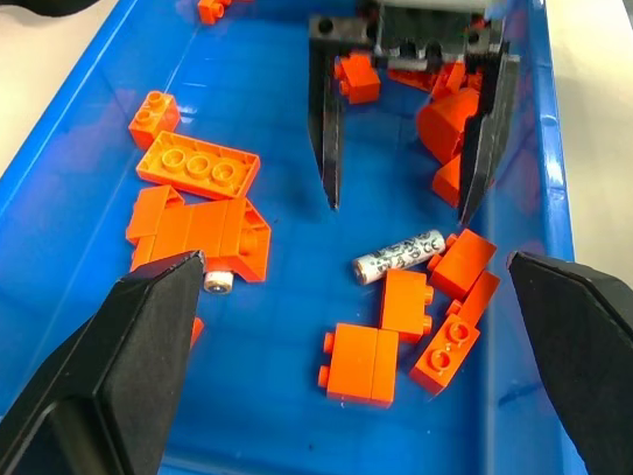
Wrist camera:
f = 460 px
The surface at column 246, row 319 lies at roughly 21.1 cm from the camera.
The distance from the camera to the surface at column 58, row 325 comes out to 20.7 cm.
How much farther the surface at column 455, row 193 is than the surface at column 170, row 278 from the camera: 15.3 cm.
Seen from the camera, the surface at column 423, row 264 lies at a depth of 22.2 cm.
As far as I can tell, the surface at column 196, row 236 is 20.4 cm from the camera.
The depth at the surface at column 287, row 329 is 20.9 cm.
